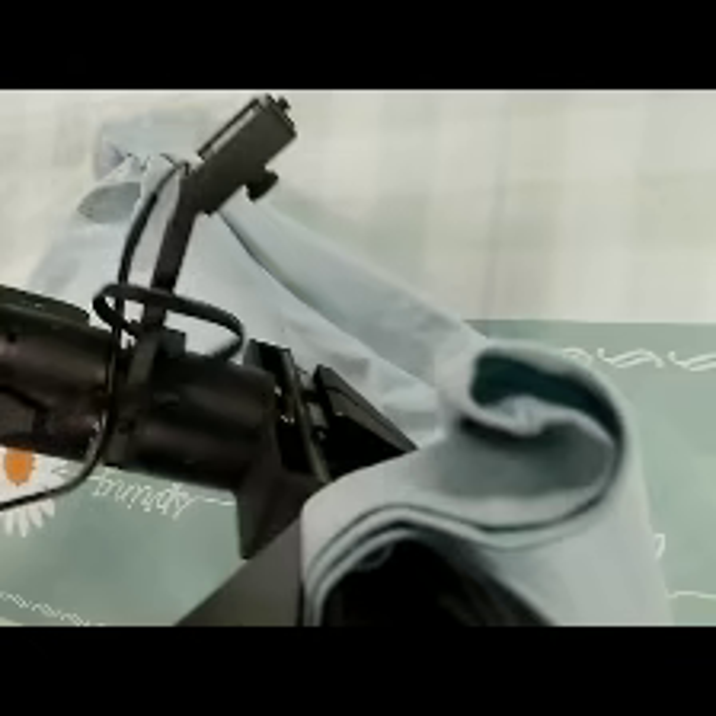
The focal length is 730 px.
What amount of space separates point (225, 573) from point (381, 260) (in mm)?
238

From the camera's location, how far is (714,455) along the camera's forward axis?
14.37 inches

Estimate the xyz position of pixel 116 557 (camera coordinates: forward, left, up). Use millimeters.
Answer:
(563, 149, -123)

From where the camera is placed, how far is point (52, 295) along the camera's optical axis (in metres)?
0.606

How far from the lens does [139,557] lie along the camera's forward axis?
0.551 m

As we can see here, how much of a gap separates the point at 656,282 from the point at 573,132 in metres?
0.098

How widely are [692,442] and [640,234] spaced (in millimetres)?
112

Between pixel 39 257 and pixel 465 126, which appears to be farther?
pixel 39 257

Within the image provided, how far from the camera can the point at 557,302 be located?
409mm

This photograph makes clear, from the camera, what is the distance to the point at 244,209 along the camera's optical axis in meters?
0.497

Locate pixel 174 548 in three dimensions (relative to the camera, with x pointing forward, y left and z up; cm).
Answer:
(53.4, 10.0, -11.0)

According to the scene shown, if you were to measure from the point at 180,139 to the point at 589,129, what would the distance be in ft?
0.963

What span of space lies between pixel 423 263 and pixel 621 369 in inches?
5.21

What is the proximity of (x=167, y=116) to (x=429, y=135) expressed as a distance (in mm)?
216

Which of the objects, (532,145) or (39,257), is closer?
(532,145)

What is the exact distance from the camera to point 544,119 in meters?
0.418

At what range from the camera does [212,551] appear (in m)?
0.516

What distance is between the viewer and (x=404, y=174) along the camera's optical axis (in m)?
0.461

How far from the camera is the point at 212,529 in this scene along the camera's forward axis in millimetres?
517

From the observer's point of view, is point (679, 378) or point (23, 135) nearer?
point (679, 378)

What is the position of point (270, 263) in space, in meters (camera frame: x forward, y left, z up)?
(0.488, 0.027, 0.089)
